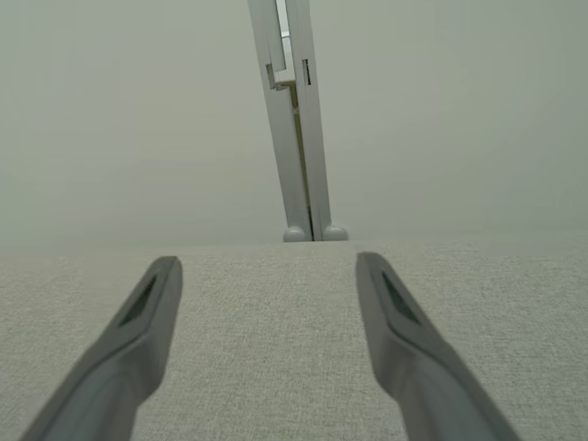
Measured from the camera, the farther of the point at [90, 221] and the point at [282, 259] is the point at [90, 221].
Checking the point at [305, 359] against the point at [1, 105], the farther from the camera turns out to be the point at [1, 105].
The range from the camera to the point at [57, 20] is 66.5 centimeters.
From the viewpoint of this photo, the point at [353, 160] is 68.7 centimeters away.
